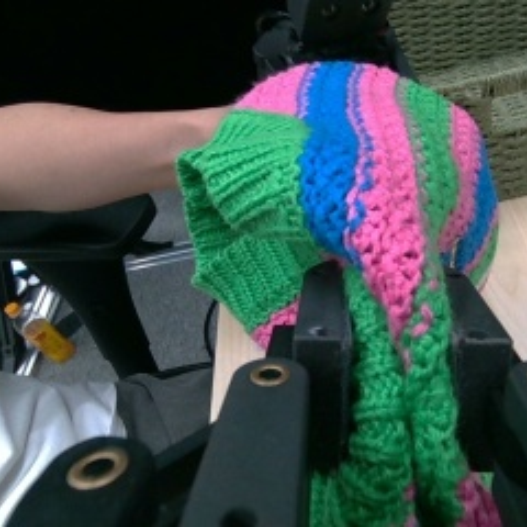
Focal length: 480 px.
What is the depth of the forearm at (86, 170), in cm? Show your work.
Actual size ≈ 8.2 cm
Edges: (85, 109), (87, 208)
Apparent size = √((87 − 85)² + (208 − 109)²) = 99 px
Distance from the camera = focal length × actual size / apparent size = 480 × 8.2 / 99 = 39.8 cm
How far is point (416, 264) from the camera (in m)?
0.082
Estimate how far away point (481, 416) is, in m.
0.077
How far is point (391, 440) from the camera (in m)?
0.077
